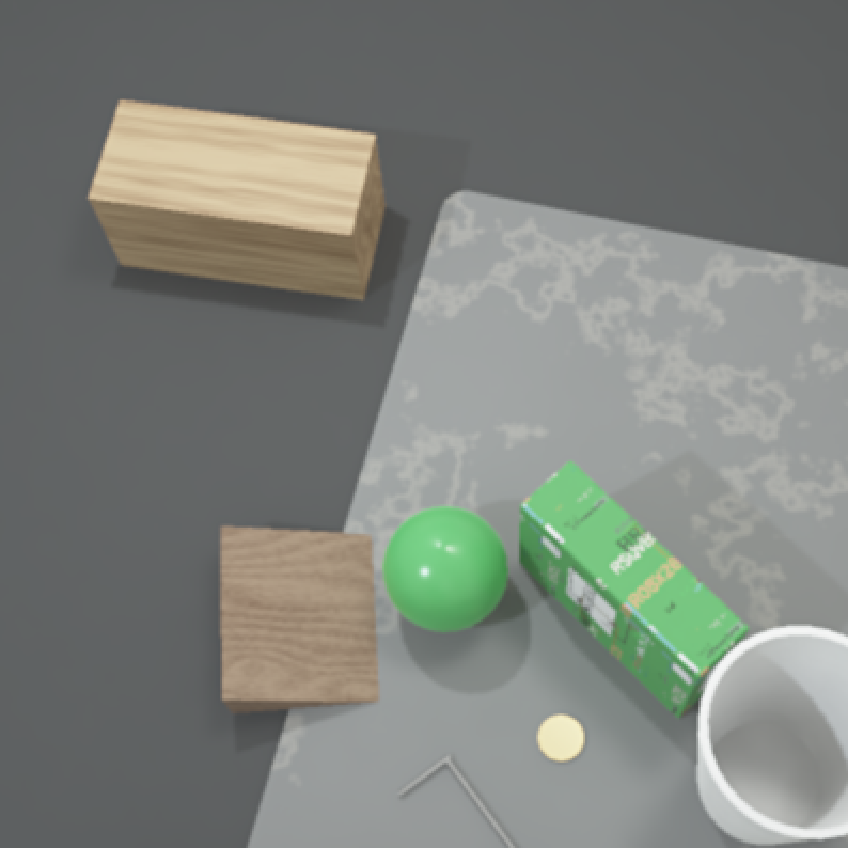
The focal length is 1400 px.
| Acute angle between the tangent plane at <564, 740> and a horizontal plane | 0° |
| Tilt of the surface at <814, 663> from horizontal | 83° |
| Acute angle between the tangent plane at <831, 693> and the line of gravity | 7° |
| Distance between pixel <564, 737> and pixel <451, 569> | 96 mm |
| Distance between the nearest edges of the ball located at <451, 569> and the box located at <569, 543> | 8 mm |
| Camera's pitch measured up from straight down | 25° |
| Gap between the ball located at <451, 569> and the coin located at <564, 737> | 54 mm |
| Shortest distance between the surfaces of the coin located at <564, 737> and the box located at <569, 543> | 35 mm |
